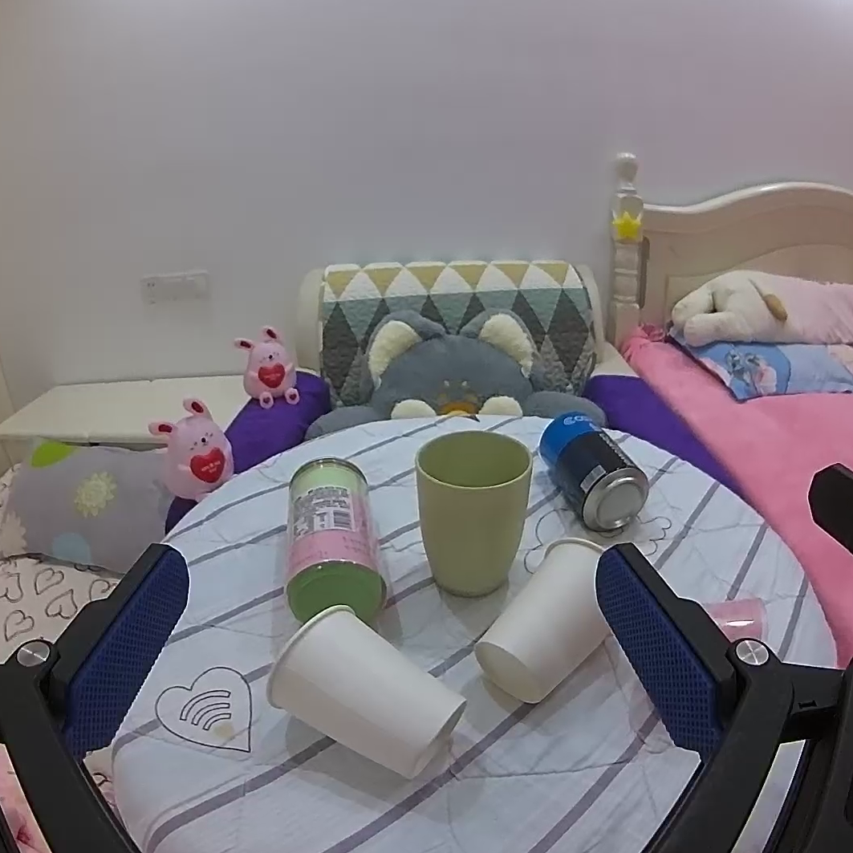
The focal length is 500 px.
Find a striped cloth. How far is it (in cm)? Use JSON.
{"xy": [540, 802], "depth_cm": 18.3}
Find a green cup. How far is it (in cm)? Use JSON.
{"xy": [469, 563], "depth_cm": 32.0}
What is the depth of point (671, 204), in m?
1.138
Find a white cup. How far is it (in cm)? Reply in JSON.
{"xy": [339, 676], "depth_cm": 21.4}
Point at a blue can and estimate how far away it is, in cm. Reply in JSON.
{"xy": [607, 491], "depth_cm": 36.5}
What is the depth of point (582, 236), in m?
1.208
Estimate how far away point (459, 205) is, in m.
1.212
